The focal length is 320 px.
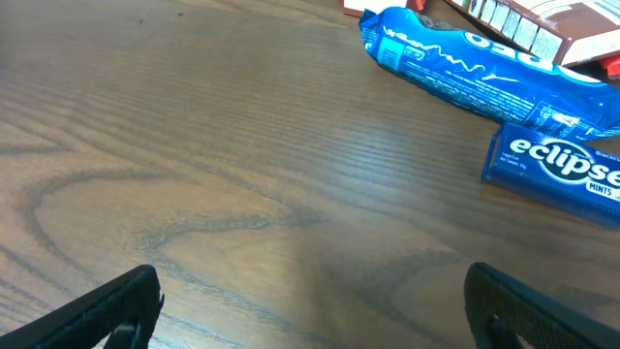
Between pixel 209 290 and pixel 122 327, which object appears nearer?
pixel 122 327

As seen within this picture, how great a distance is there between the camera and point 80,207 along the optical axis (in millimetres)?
207

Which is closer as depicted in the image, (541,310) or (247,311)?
(541,310)

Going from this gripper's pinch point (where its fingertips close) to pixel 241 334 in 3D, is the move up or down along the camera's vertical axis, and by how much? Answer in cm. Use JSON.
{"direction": "down", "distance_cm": 5.1}

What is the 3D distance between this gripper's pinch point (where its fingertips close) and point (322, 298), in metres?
0.086

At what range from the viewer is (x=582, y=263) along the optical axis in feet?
0.573

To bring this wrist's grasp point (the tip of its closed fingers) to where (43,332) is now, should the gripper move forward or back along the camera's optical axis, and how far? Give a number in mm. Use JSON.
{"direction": "back", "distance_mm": 37}

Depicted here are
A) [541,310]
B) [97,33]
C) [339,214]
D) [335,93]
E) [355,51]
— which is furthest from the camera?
[97,33]

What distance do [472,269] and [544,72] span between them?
165 mm

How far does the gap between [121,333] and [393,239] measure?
0.145 m

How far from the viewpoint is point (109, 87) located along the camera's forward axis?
258mm

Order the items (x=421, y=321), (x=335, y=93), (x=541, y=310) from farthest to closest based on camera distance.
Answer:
(x=335, y=93) → (x=421, y=321) → (x=541, y=310)

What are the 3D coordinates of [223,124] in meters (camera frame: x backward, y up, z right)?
(-0.234, 0.036, -0.063)

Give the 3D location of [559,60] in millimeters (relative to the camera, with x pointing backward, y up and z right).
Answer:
(-204, 74, 165)

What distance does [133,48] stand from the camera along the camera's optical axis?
0.280m

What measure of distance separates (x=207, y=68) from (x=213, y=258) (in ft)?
0.527

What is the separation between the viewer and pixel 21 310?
17.8 cm

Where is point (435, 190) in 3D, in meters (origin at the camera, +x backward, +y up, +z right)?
(-0.200, -0.011, 0.082)

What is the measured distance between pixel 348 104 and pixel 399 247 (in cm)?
11.2

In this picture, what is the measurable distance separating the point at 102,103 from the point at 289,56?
15.6cm

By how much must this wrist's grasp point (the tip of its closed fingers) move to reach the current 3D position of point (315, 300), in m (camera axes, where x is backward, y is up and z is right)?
(-0.078, -0.035, 0.005)

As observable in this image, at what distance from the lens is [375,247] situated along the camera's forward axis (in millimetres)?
185

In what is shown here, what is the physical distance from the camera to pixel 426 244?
7.26 inches

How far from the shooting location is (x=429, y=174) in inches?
8.10

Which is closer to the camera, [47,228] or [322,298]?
[322,298]

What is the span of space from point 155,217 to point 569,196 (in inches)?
9.67

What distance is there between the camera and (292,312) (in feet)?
0.560
